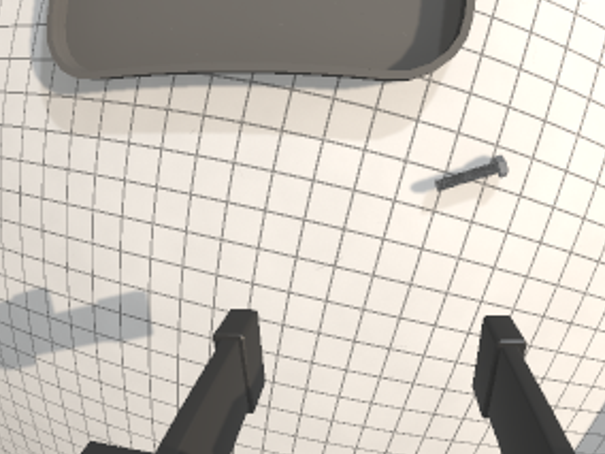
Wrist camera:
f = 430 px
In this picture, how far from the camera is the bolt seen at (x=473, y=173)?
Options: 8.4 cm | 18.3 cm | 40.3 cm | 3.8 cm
18.3 cm
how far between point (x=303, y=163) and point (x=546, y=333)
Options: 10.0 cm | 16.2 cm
16.2 cm
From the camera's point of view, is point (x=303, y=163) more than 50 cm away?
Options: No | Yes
No
